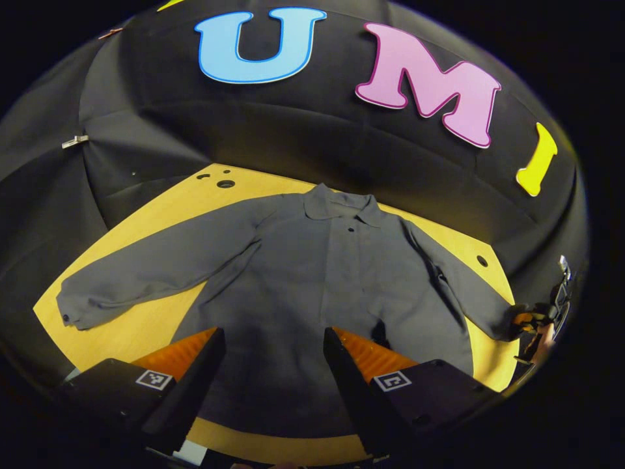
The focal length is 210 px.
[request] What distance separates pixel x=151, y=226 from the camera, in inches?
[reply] 14.5 inches.
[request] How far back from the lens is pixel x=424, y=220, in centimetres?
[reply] I'd estimate 61.8 centimetres.
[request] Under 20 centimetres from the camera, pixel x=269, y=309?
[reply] No
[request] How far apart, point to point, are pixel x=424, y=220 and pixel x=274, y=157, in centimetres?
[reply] Estimated: 52.3 centimetres.
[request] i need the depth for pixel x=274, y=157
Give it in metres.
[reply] Pixel x=274, y=157 sits about 0.580 metres away.
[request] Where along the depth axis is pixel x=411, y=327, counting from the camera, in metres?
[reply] Estimated at 0.291 metres.
